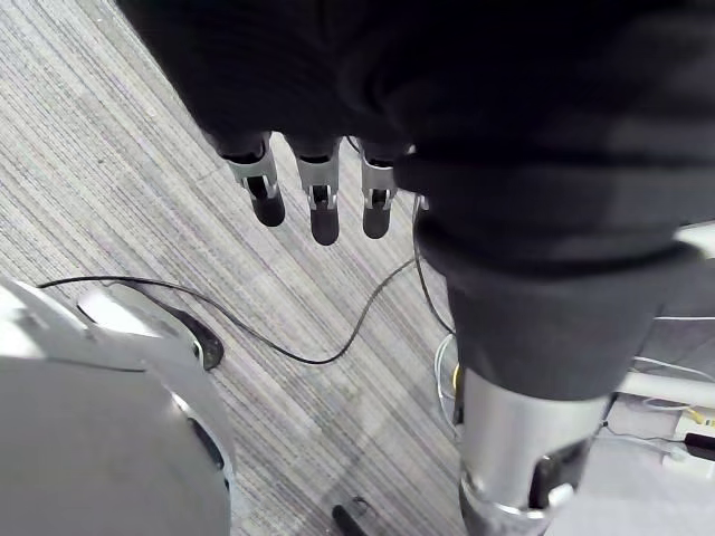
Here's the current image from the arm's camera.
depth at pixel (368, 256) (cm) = 68.9
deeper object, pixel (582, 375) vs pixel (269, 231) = pixel (269, 231)
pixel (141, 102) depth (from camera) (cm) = 52.8
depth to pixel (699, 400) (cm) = 74.1
